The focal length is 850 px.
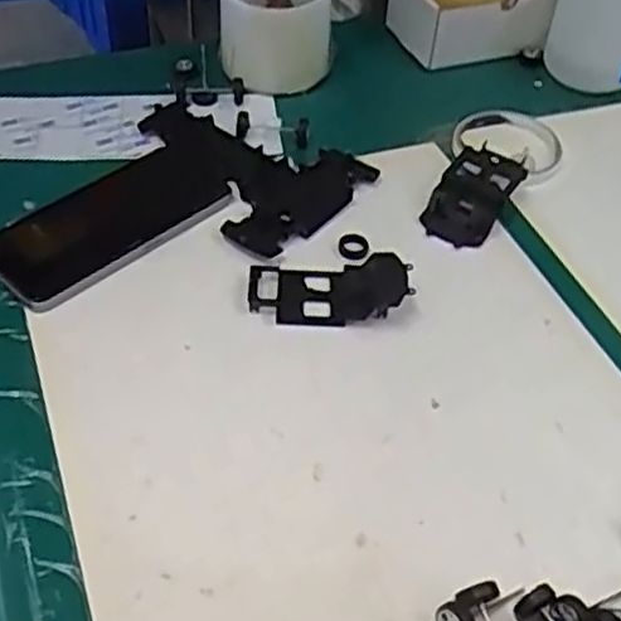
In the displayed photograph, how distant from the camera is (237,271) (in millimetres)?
532

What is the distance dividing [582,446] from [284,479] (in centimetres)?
16.5

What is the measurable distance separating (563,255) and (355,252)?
14.1 centimetres

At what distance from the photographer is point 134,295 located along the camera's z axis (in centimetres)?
51.9

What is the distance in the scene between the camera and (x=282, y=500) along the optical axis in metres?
0.425

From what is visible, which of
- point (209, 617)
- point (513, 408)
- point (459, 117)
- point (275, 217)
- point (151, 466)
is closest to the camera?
point (209, 617)

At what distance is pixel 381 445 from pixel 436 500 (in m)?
0.043

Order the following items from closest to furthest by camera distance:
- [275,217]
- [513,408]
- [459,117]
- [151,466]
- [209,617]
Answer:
[209,617] → [151,466] → [513,408] → [275,217] → [459,117]

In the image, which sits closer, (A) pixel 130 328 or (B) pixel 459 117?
(A) pixel 130 328

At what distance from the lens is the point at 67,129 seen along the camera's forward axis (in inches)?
25.05

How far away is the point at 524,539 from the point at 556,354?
0.424ft

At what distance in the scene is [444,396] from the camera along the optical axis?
0.483m

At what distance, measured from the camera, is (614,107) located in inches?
27.27

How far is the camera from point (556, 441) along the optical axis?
467 mm

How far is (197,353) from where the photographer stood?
1.621ft

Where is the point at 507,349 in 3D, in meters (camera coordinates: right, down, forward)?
(0.117, 0.023, 0.510)

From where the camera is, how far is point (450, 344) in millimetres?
509

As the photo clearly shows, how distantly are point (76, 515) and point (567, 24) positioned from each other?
558 mm

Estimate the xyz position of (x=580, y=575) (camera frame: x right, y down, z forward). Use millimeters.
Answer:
(129, 127, 409)

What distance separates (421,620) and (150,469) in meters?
0.152

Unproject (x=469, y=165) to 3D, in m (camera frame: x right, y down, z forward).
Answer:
(0.111, -0.101, 0.597)

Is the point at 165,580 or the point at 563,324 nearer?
the point at 165,580

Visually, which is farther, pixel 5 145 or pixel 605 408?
pixel 5 145
